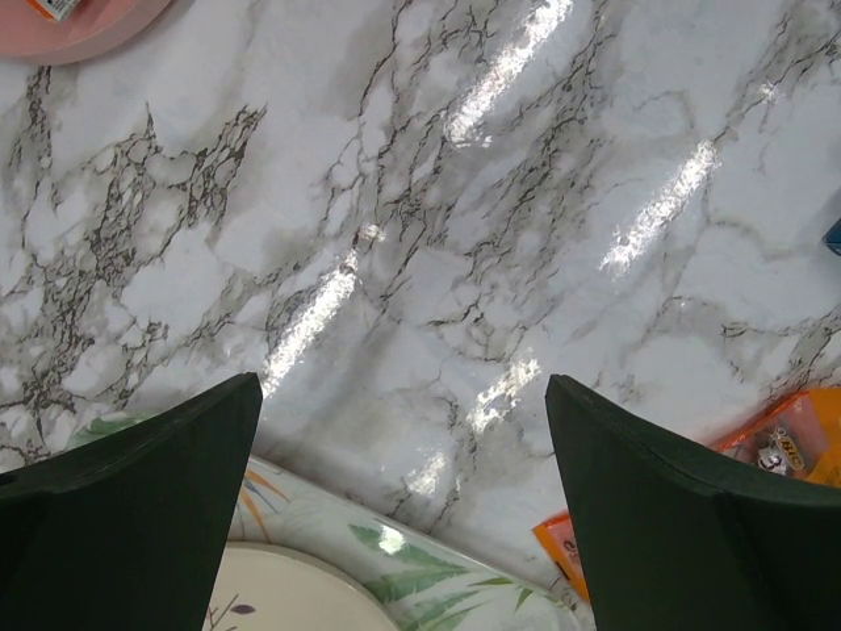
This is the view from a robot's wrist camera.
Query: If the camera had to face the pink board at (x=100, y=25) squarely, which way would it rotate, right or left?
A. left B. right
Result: A
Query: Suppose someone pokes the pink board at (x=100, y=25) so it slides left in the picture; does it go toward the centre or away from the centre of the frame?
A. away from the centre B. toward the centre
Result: A
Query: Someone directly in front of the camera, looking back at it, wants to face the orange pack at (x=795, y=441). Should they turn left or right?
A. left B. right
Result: A
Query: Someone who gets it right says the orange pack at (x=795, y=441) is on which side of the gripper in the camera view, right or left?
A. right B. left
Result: A
